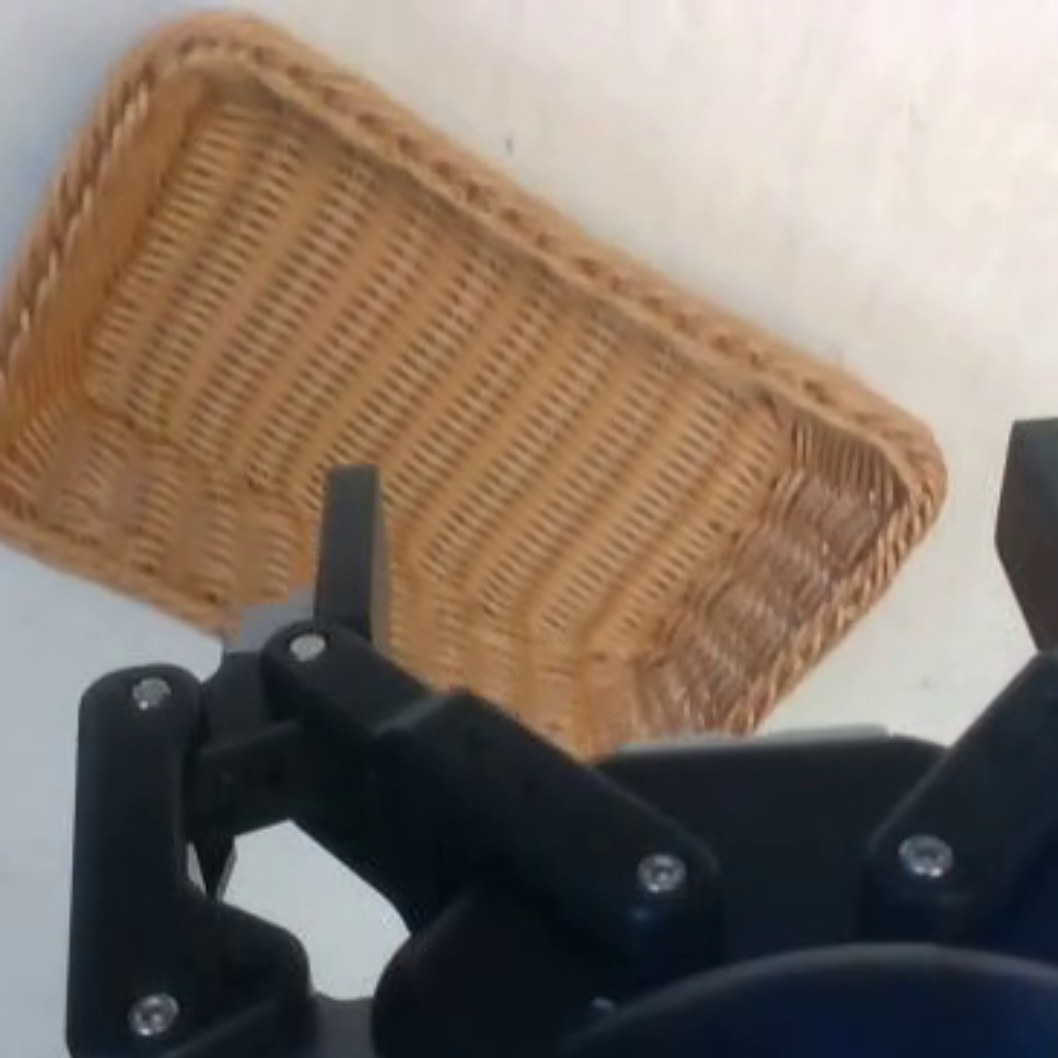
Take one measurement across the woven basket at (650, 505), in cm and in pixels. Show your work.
True size ≈ 29.4 cm
Edges: (39, 223), (794, 677)
Size in pixels = sqrt((794 - 39)^2 + (677 - 223)^2) = 881 px
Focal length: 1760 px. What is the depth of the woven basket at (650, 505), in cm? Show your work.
Depth = focal length * true size / size in pixels = 1760 * 29.4 / 881 = 58.7 cm
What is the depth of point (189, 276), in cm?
57.6
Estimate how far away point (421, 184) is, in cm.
55.2
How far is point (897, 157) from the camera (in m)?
0.56
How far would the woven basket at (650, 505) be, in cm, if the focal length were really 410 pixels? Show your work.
Depth = focal length * true size / size in pixels = 410 * 29.4 / 881 = 13.7 cm
